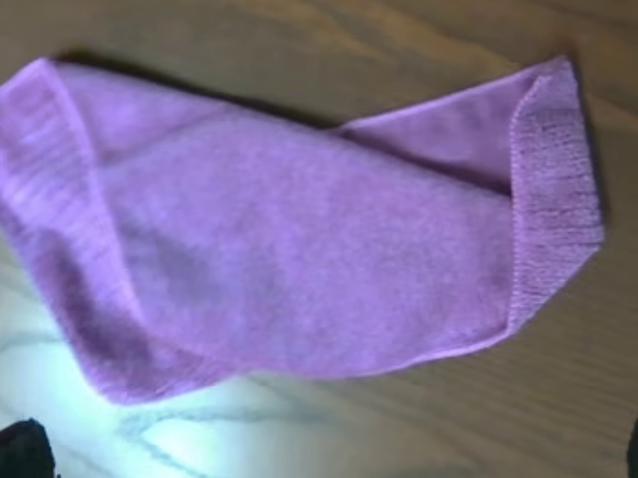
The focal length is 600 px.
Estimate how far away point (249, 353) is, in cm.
30.9
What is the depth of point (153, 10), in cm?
29.1
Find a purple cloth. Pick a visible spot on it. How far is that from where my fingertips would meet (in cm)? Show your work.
Where the fingertips would meet: pixel (326, 463), depth ≈ 9.5 cm
Purple cloth: pixel (241, 243), depth ≈ 30.3 cm
Ahead = object depth - fingertip depth = 30.3 - 9.5 = 20.8 cm
Right of the fingertips ≈ -4.3 cm
Down from the fingertips ≈ -3.5 cm
Distance = sqrt(ahead^2 + right^2 + down^2) = sqrt(20.8^2 + (-4.3)^2 + (-3.5)^2) = 21.5 cm
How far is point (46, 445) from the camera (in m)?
0.097
